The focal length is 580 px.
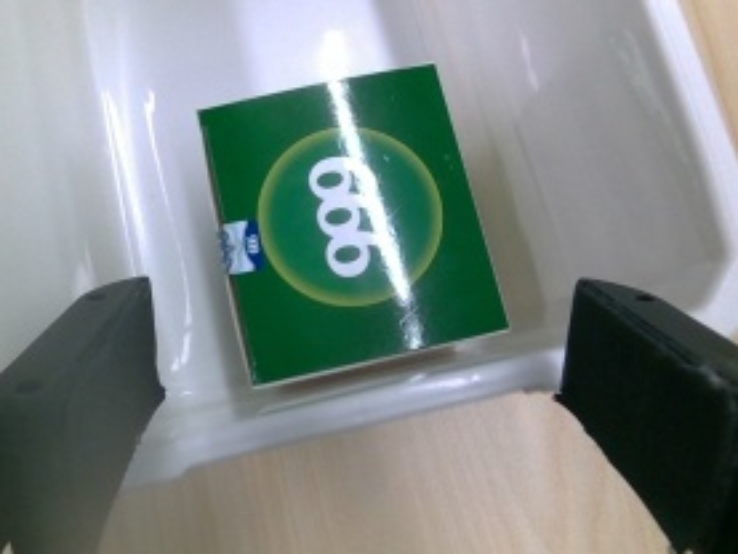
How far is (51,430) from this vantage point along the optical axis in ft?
0.208

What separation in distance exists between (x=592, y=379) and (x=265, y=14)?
234 millimetres

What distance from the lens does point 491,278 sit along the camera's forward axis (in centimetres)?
16.9

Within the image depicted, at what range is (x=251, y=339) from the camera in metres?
0.161

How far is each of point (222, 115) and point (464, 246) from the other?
82mm

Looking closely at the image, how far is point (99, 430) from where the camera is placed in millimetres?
74

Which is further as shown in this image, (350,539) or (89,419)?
(350,539)

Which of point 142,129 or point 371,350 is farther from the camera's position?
point 142,129

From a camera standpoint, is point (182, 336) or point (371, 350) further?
point (182, 336)

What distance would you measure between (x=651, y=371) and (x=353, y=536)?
18.9cm

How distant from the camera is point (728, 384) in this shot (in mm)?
72

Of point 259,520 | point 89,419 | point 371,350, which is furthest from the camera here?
point 259,520

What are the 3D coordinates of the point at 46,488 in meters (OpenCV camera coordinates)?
(-0.038, 0.025, 0.065)

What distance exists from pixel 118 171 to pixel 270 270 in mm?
124

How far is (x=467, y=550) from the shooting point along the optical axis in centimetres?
24.3

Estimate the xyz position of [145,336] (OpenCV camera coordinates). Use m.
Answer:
(-0.037, 0.010, 0.092)

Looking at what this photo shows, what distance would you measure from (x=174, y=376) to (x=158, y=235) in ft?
0.202

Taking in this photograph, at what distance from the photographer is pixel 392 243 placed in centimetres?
16.8

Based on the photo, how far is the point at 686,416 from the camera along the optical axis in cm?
7.8

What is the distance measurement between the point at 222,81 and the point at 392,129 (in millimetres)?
121

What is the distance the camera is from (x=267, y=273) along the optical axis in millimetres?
164

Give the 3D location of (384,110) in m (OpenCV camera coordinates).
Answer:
(0.004, -0.050, 0.175)

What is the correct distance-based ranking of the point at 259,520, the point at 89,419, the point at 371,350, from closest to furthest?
the point at 89,419
the point at 371,350
the point at 259,520
